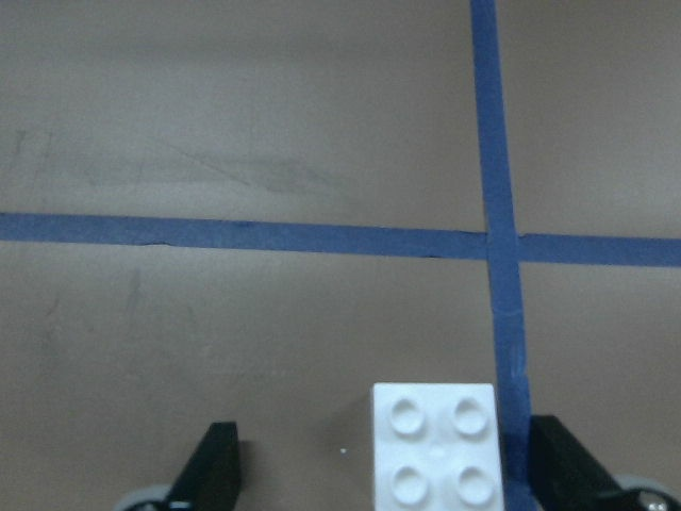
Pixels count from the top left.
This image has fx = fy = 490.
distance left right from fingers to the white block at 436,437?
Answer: 13 millimetres right
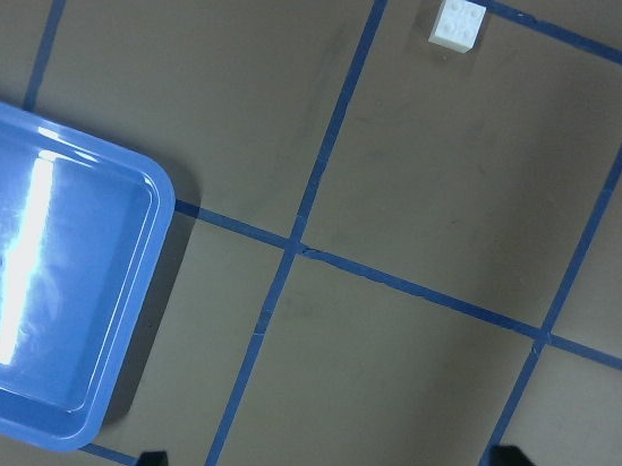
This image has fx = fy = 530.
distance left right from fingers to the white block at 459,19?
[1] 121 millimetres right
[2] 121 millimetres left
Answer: 1
